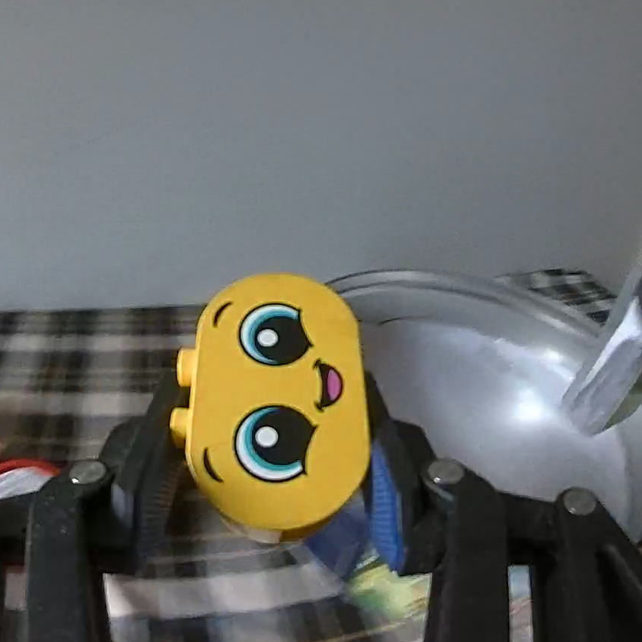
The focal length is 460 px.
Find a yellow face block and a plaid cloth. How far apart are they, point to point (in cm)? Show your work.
Yellow face block: at (273, 425), depth: about 9.4 cm
Plaid cloth: at (231, 632), depth: about 15.6 cm
Gap in the image plane: about 12.8 cm
Depth gap = 15.6 - 9.4 = 6.2 cm
Total distance = sqrt(gap in the image plane^2 + depth gap^2) = sqrt(12.8^2 + 6.2^2) = 14.2 cm
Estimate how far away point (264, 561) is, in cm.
19.4
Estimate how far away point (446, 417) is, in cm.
28.7
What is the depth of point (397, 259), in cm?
45.1
